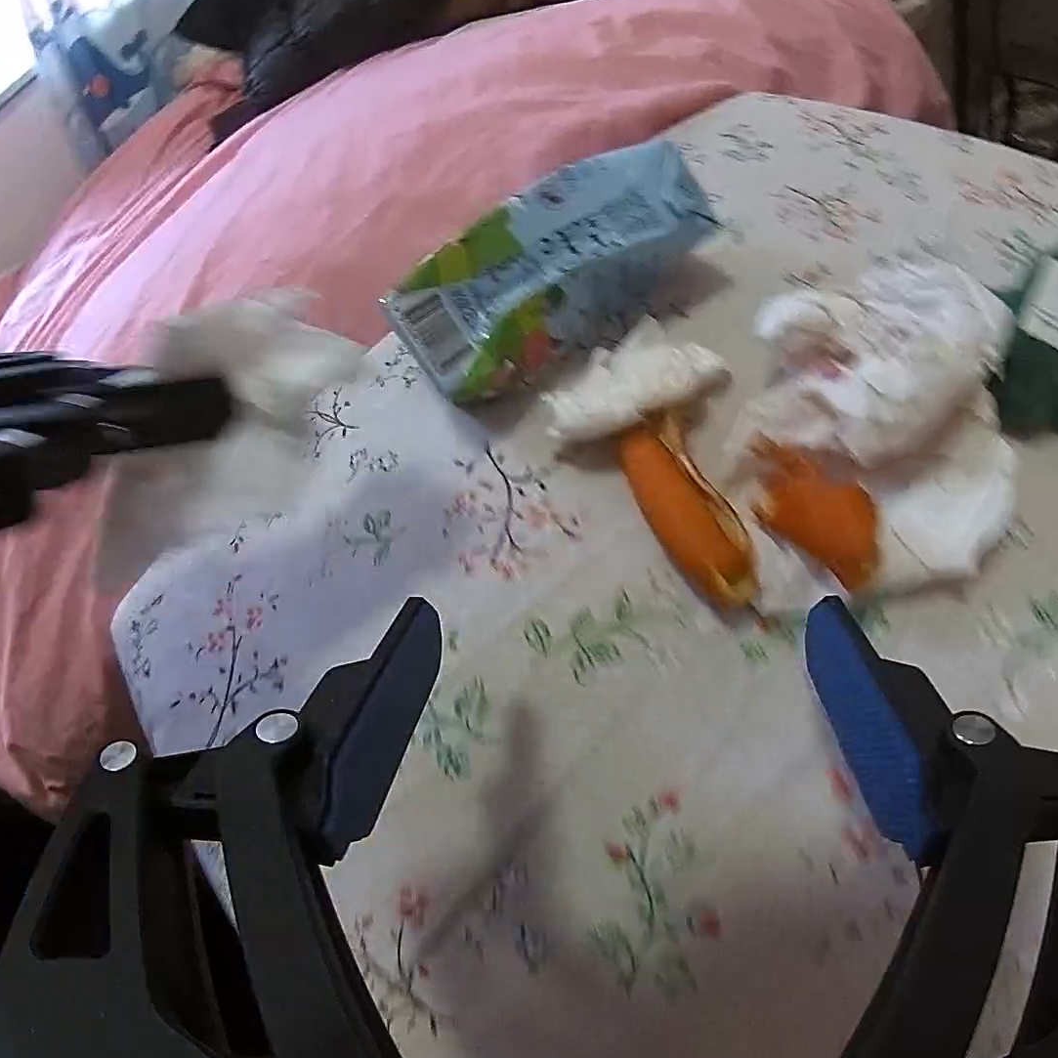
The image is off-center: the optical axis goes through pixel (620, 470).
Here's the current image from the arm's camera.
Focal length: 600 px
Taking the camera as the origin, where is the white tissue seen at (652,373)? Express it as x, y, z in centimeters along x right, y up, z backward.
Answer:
(1.1, 2.5, -19.3)
